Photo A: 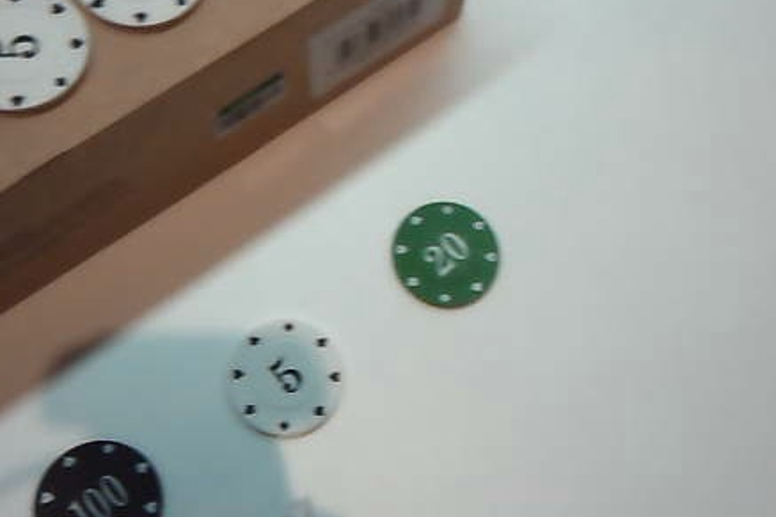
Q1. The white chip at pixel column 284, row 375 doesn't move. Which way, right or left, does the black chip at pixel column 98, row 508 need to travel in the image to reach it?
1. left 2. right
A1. 2

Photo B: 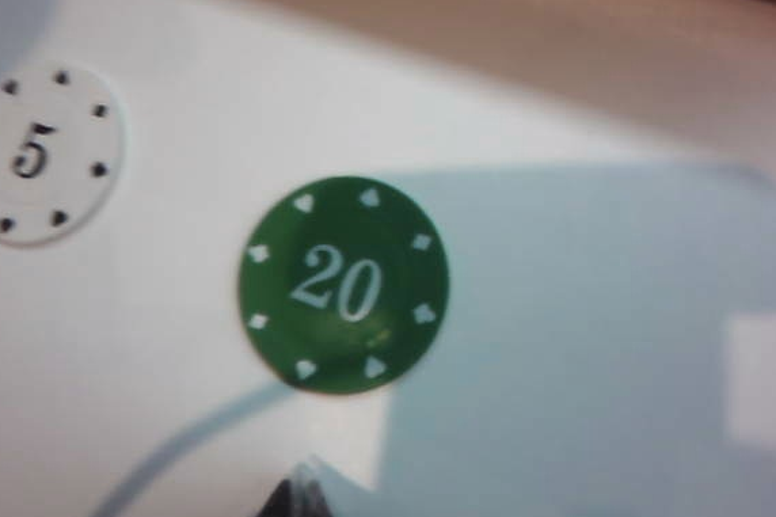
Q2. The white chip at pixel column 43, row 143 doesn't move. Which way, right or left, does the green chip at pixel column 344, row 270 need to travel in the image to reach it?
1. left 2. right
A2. 1

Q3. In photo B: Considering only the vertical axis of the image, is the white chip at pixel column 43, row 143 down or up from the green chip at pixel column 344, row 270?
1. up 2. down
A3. 1

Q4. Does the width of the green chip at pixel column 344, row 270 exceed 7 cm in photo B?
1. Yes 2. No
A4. 2

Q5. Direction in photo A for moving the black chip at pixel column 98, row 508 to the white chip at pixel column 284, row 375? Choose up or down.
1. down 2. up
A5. 2

